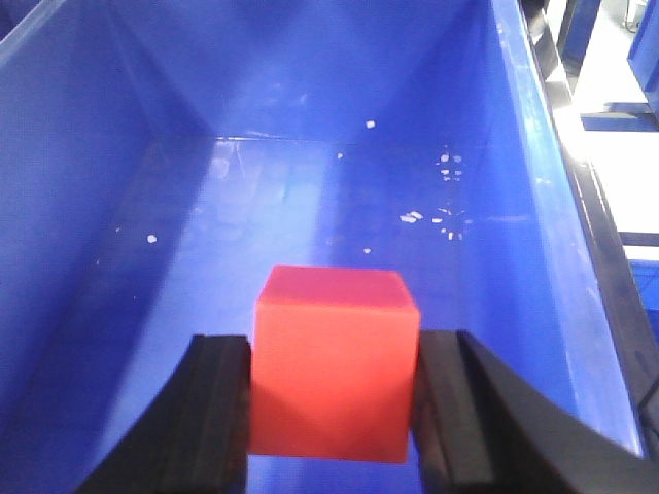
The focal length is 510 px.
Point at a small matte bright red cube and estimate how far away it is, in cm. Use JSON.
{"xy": [335, 360], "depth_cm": 10.4}
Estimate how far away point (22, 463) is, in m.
0.334
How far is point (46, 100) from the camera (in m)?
0.386
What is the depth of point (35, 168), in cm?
37.5
